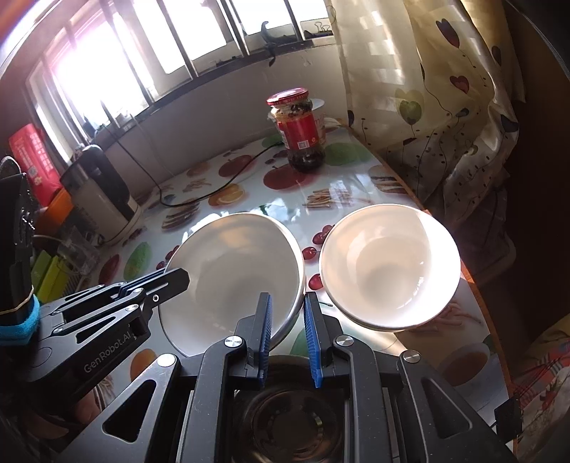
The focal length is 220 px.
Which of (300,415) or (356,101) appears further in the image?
(356,101)

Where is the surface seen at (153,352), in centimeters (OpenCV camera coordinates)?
(-16.8, 14.2, 21.8)

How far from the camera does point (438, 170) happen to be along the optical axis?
35.0cm

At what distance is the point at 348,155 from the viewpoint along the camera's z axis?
1.170 feet

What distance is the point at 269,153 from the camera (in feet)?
1.487

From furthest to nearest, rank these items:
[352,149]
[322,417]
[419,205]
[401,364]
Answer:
[352,149] → [419,205] → [322,417] → [401,364]

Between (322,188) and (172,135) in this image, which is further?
(172,135)

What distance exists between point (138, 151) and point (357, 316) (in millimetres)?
677

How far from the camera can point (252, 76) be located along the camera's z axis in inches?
16.59

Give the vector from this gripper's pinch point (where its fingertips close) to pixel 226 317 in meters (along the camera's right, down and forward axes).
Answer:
(-0.045, 0.021, 0.026)

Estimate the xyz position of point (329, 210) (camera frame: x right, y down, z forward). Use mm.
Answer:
(59, -41, 282)

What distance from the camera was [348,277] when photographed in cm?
17.4

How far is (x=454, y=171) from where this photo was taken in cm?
32.7

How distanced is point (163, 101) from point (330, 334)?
624mm

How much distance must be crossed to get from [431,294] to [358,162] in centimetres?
26.3

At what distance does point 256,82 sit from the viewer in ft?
1.421

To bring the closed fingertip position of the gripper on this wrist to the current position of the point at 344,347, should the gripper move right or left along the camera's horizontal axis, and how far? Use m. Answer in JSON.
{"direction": "right", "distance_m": 0.022}

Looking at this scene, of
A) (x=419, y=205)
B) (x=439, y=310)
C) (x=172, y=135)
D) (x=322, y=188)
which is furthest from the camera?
(x=172, y=135)

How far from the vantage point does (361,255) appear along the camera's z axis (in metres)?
0.182

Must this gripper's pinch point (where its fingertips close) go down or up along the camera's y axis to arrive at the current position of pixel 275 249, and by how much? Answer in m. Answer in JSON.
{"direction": "up", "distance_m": 0.031}

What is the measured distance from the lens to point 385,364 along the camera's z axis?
6.7 centimetres

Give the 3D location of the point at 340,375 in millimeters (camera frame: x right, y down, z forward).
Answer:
(20, 47, 64)

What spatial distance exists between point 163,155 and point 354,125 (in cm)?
51.9

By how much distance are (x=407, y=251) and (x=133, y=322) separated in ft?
0.691

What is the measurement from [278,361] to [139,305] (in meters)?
0.103

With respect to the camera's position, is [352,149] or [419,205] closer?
[419,205]

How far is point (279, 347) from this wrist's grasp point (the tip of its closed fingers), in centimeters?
8.7
